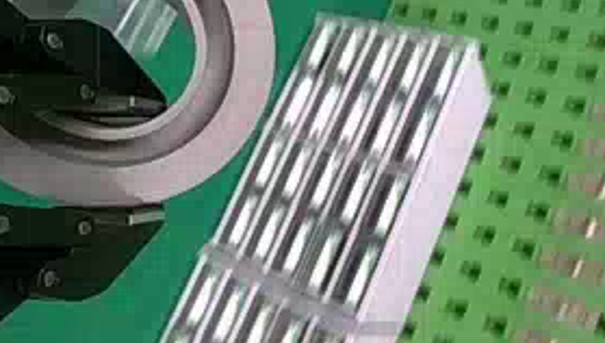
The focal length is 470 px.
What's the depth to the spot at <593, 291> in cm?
50.1 cm.
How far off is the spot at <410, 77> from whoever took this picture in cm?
51.9 cm.
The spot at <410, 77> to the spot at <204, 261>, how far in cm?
32.4 cm.
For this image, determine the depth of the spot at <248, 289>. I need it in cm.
53.3 cm.
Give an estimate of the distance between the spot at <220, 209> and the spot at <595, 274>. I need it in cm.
44.9 cm.
